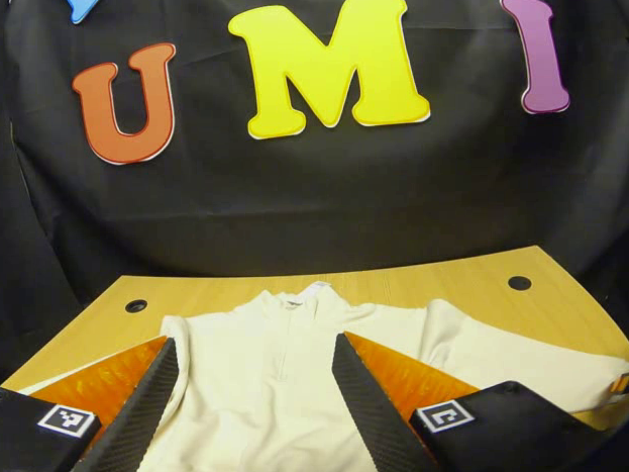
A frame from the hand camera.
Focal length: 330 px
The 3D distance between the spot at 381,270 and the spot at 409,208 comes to 167 millimeters.
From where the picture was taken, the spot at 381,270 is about 697 millimeters away.
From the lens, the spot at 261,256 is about 714 millimeters away.
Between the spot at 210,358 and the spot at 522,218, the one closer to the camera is the spot at 210,358.
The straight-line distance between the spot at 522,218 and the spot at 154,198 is 847 millimeters.
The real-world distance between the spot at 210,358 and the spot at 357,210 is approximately 411 millimeters.
